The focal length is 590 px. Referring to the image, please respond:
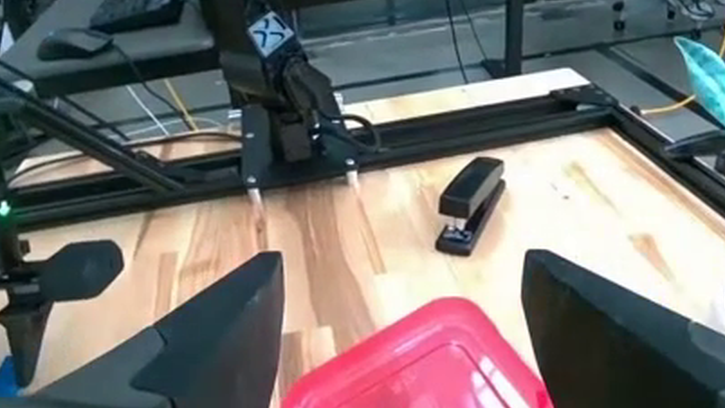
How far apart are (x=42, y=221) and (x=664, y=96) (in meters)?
2.63

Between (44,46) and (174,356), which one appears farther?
(44,46)

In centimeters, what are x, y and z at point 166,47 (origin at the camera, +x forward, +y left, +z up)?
(91.4, 31.2, 24.9)

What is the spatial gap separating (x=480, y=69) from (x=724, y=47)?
3.969 feet

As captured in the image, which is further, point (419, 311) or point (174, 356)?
point (419, 311)

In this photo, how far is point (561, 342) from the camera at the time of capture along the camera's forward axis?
0.09m

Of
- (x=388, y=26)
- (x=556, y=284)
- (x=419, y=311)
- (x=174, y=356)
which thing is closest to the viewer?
(x=174, y=356)

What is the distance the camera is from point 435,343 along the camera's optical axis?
0.36m

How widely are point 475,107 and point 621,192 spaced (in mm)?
224

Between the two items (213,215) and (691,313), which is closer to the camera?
(691,313)

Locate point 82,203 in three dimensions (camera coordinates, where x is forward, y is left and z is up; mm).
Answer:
(624, 302, 1)

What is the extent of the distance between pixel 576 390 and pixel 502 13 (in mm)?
3728

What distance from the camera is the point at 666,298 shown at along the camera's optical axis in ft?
1.47

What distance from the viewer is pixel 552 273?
0.309 ft

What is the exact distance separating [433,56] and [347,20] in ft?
2.14

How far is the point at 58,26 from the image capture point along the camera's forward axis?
3.357 ft

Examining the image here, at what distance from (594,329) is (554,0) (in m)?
3.95

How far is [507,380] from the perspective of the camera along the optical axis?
0.34 meters

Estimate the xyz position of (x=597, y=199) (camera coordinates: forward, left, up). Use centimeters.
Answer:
(56.0, -22.5, 0.5)

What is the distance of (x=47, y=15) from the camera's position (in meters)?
1.12

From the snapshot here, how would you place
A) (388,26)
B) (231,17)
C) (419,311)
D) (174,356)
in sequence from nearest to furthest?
(174,356), (419,311), (231,17), (388,26)

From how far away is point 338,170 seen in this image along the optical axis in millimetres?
631

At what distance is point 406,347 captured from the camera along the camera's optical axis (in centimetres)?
36.4
